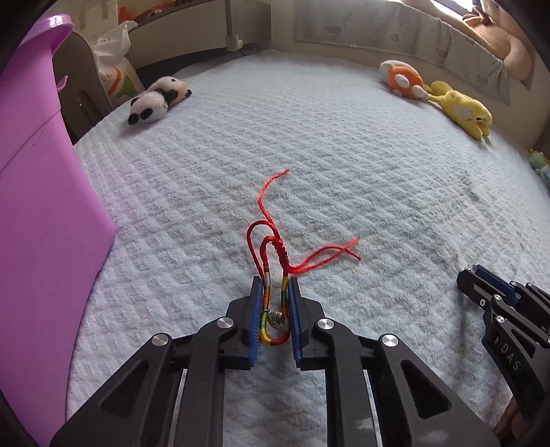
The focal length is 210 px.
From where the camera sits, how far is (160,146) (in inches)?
8.76

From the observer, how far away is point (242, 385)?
0.306 ft

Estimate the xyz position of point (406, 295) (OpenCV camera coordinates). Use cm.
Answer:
(9.3, 4.6, 12.3)

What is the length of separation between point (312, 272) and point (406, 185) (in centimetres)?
14.1

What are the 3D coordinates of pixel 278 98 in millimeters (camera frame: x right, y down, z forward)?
(6, -216, 300)

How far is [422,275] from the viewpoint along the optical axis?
130 millimetres

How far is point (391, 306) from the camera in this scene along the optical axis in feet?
0.391

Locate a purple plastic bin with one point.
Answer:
(41, 206)

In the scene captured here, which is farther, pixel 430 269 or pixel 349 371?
pixel 430 269

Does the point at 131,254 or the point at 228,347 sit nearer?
the point at 228,347

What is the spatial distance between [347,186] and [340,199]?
2.0 centimetres

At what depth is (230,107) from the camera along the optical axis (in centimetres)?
28.1

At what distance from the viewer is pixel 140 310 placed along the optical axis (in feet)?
0.378

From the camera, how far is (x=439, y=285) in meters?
0.124

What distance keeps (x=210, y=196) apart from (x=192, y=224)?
0.031 meters

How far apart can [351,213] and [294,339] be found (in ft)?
0.384

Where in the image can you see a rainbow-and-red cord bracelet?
[275, 275]

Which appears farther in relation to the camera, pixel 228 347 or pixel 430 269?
pixel 430 269

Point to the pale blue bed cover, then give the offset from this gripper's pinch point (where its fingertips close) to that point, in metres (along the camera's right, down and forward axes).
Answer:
(343, 172), offset (0.066, -0.091, 0.061)

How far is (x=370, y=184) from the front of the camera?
7.18 inches
